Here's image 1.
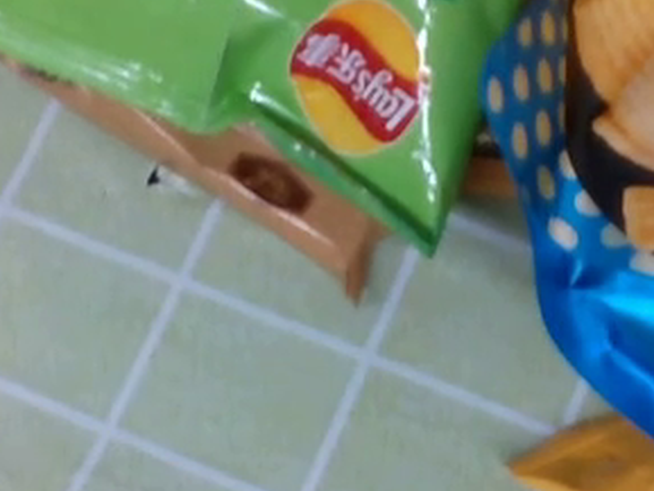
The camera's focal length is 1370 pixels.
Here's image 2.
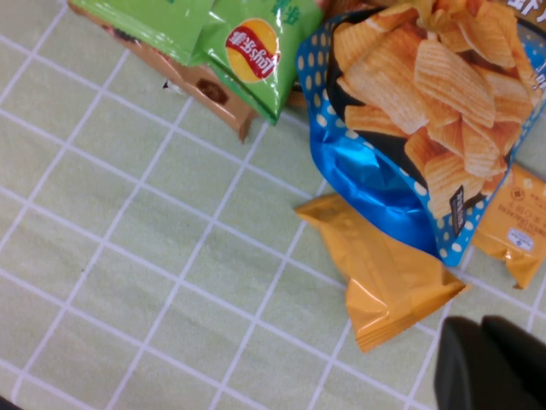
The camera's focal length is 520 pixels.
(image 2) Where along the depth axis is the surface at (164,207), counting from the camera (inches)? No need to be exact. About 12 inches
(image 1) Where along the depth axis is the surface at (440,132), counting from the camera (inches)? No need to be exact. About 11 inches
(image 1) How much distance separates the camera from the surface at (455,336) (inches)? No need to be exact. About 13 inches
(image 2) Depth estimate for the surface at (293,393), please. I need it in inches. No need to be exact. About 11 inches
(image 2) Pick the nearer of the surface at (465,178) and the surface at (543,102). The surface at (465,178)
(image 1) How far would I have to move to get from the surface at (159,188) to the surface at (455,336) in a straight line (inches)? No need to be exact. About 3 inches
